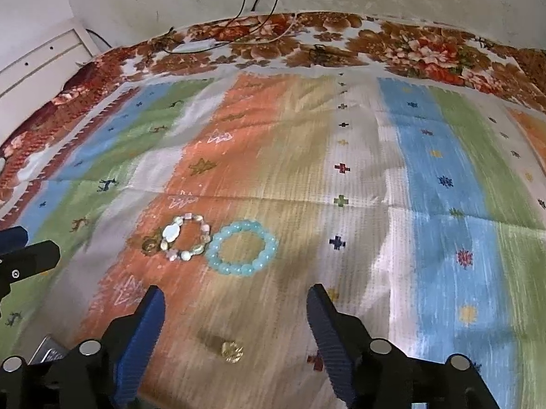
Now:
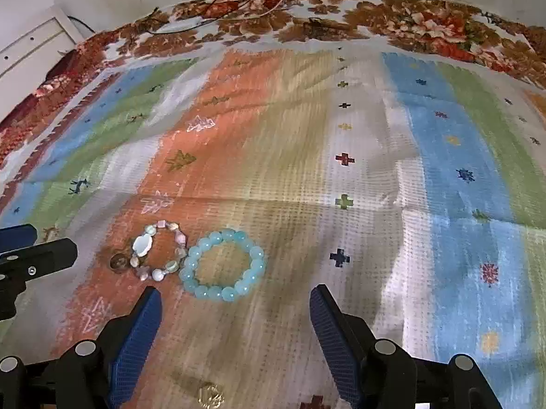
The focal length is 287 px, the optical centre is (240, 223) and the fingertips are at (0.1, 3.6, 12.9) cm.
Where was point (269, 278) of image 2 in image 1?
[280, 257]
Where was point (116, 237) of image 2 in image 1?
[146, 227]
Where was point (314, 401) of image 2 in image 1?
[319, 354]
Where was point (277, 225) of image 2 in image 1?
[286, 217]
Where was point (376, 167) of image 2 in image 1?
[368, 174]
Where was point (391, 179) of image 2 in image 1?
[380, 183]
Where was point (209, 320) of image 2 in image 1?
[230, 290]
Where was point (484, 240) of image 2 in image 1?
[460, 232]
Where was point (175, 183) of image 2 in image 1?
[198, 184]
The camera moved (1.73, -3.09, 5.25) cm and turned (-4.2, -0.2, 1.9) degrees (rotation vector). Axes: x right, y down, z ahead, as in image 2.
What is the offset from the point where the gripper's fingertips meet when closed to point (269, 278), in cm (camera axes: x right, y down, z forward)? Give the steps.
Same point in image 1: (280, 257)
Lens distortion: small
With the camera's turn undone = (280, 257) rotated by (4.2, 0.2, -1.9) degrees = (282, 234)
Disparity in y = 234 - 278 = -44 px
Pixels from centre = 234 - 223 = 11 px
Depth = (focal length * move down - pixels from centre * move ahead) / disparity = (287 * (-3.09) - 11 * 5.25) / (-44) = (-886.83 - 57.75) / (-44) = -944.58 / (-44) = 21.5 cm
Right of the camera = (x - centre x) * depth / focal length = (269 - 240) * 21.5 / 287 = 2.2 cm
Down from the camera = (y - centre y) * depth / focal length = (278 - 223) * 21.5 / 287 = 4.1 cm
Offset = (right, down, depth) - fingertips = (2.2, 4.1, 21.5) - (0.1, 3.6, 12.9) = (2.1, 0.5, 8.6) cm
Would the fingertips close on that exact spot? no
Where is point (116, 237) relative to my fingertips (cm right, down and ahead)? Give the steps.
Same point in image 1: (146, 227)
Lens distortion: too large to triangulate
Estimated depth ≈ 27.7 cm
Right of the camera ≈ -12.8 cm
Down from the camera ≈ 1.5 cm
Offset = (right, down, depth) - fingertips = (-12.8, 1.5, 27.7) - (0.1, 3.6, 12.9) = (-12.9, -2.1, 14.8) cm
Would the fingertips close on that exact spot? no
